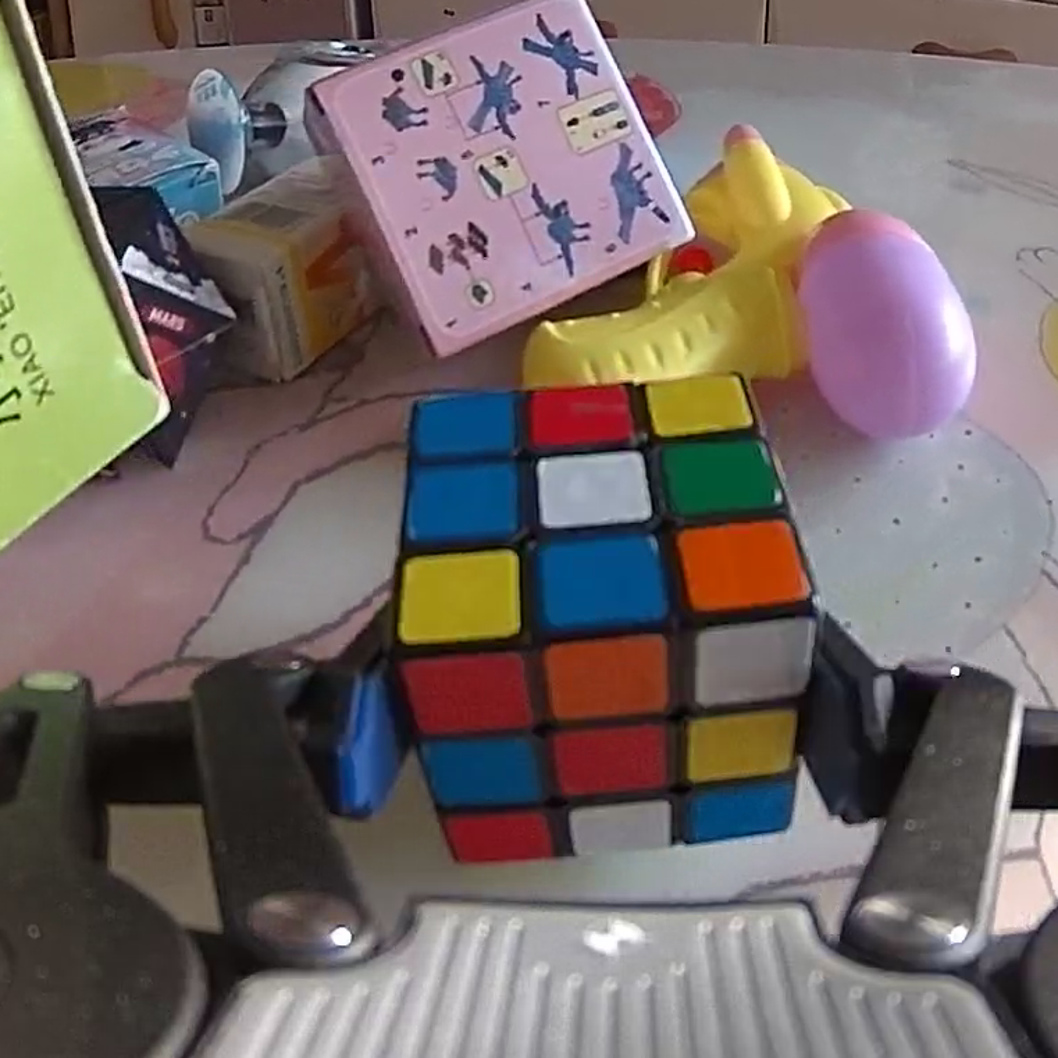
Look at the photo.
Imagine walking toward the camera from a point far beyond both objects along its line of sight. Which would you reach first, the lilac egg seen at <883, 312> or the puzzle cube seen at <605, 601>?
the lilac egg
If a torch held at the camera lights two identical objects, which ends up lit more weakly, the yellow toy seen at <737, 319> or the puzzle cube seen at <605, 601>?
the yellow toy
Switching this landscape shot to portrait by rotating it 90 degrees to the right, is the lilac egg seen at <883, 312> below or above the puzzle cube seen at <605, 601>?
below
